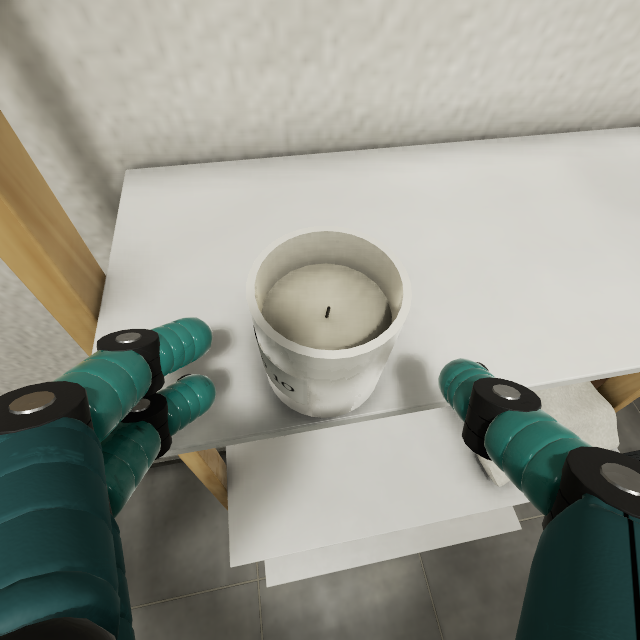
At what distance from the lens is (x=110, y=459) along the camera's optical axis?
0.283 ft

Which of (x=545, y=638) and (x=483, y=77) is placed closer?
(x=545, y=638)

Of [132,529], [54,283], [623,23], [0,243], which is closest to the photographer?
[0,243]

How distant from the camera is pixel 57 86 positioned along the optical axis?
0.22 m

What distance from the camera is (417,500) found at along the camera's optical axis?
46.3 centimetres

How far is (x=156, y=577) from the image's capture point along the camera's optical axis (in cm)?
93.3

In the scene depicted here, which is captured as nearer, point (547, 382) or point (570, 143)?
point (547, 382)

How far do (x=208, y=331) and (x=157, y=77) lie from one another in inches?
8.02

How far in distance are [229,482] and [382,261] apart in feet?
1.44

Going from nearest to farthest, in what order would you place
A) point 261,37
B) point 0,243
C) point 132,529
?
1. point 0,243
2. point 261,37
3. point 132,529

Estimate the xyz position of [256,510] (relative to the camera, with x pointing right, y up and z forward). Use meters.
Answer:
(-0.084, -0.252, 0.452)

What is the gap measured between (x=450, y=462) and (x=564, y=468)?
46.9 cm

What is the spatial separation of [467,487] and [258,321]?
18.96 inches

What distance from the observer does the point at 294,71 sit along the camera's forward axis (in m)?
0.23

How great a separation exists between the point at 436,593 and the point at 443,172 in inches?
43.48

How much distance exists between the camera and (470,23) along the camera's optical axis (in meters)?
0.23

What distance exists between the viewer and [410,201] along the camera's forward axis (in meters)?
0.26

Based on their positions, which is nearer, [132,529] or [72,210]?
[72,210]

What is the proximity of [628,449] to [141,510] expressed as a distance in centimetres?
157.2

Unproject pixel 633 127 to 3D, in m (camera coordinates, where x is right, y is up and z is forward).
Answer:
(0.292, 0.179, 0.318)

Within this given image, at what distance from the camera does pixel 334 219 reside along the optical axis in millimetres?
243

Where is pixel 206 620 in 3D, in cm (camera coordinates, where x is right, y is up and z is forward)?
(-29.5, -78.1, 88.9)

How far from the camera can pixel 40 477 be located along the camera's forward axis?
50 mm
